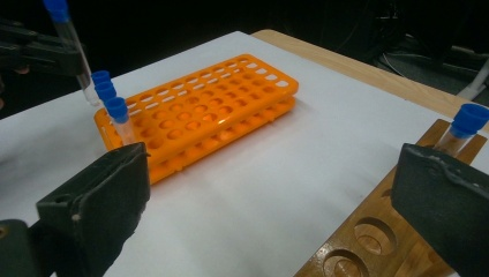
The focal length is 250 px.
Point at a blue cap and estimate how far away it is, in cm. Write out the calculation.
Pixel: (471, 118)
Endpoints: (462, 136), (478, 105)
Size in pixels = sqrt((478 - 462)^2 + (136 - 105)^2) = 35 px
True size ≈ 2.1 cm
Distance = focal length * true size / size in pixels = 250 * 2.1 / 35 = 15.0 cm
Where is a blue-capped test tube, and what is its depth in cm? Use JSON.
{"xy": [57, 12], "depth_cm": 21.1}
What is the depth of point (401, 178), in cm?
8.1
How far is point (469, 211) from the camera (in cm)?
6.1
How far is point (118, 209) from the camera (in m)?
0.068
